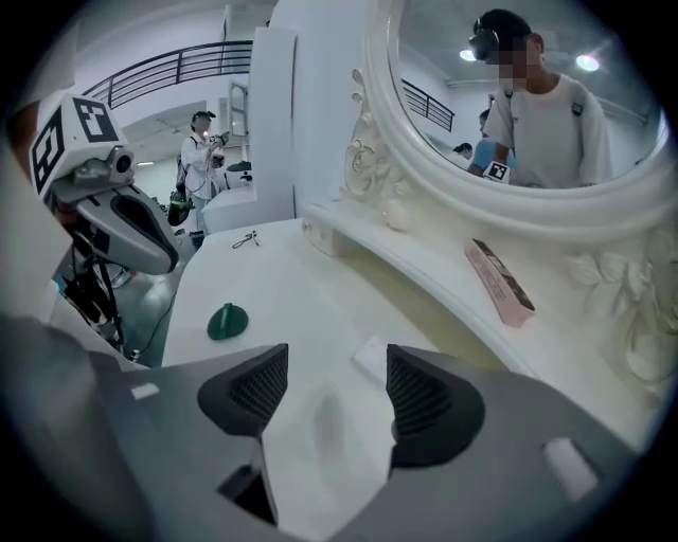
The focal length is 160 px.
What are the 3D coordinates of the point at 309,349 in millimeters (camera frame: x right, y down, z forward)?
(-29, 92, 166)

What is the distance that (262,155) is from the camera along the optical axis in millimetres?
787

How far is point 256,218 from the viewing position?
98.1 centimetres

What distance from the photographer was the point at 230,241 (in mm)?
386

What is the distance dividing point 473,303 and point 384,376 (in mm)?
110

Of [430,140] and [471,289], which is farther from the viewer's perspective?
[430,140]

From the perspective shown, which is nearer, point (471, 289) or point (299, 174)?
point (471, 289)

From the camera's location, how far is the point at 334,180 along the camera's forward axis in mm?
521

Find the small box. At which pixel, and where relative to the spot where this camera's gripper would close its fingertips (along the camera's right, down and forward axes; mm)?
(370, 359), offset (45, 47, 51)

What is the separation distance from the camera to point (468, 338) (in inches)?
6.67

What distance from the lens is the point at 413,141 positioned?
0.19m

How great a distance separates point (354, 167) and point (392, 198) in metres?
0.13

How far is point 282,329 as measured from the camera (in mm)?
186

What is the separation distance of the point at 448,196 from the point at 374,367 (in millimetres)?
228

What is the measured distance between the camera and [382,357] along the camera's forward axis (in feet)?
0.53

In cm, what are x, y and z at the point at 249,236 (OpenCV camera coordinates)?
(-24.0, -8.7, 41.1)

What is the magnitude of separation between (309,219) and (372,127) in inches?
9.27

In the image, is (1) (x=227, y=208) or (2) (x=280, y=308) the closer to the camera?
(2) (x=280, y=308)
